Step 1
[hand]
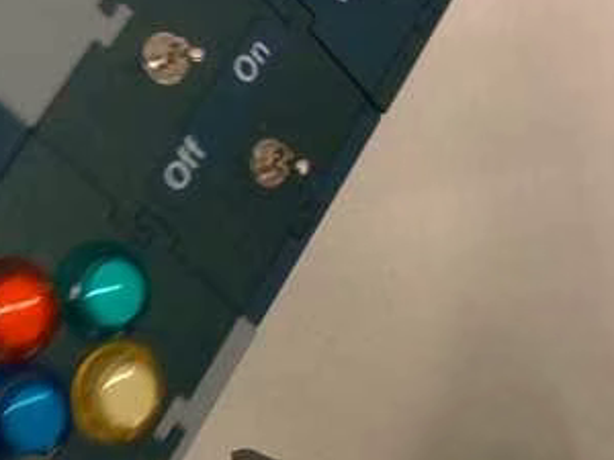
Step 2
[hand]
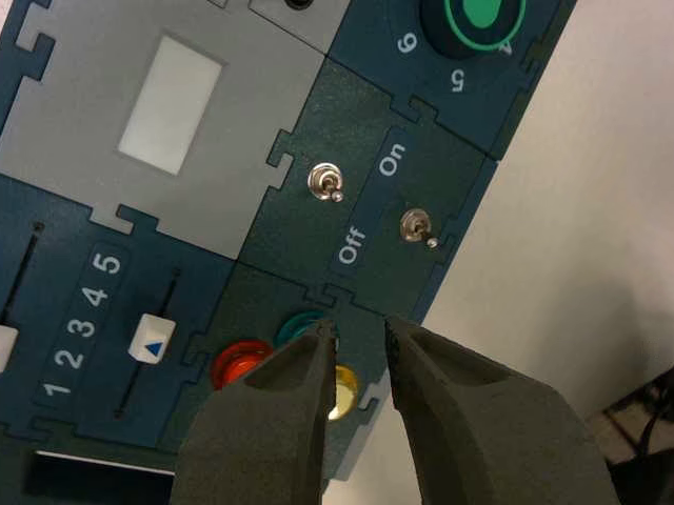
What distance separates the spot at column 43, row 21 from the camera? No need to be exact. approx. 16cm
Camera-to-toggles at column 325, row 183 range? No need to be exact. approx. 21cm
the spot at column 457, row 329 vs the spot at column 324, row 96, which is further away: the spot at column 457, row 329
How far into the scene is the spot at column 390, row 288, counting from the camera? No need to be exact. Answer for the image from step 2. approx. 24cm
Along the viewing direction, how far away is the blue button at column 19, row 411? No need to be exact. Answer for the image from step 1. approx. 25cm
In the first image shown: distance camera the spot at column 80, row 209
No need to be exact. approx. 28cm
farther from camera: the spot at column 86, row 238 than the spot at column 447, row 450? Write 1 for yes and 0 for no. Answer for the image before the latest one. 0
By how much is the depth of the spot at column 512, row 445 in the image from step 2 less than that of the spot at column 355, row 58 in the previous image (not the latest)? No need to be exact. 28cm
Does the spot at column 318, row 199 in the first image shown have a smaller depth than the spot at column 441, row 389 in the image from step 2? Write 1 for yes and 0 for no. 0
